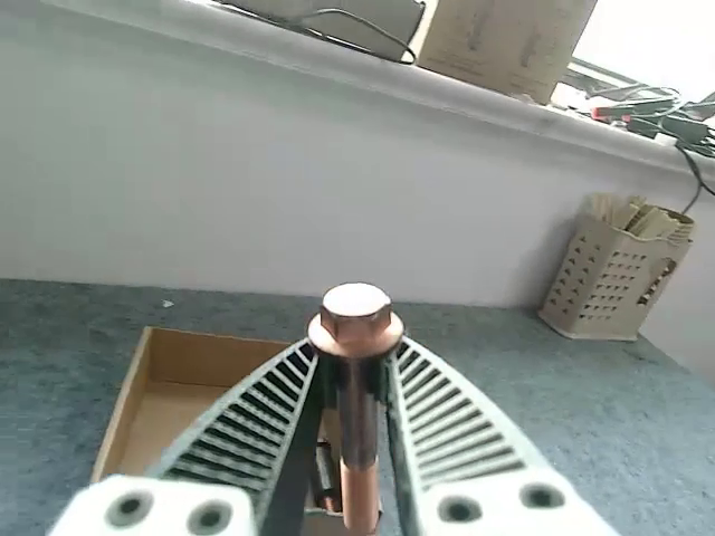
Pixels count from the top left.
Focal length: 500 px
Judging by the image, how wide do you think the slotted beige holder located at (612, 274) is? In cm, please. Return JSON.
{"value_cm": 13.3}
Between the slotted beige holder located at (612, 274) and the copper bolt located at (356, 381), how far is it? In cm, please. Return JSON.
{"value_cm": 57.9}
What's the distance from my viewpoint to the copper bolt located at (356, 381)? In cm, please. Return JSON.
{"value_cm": 11.8}
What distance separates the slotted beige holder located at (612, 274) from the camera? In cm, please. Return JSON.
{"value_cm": 60.8}
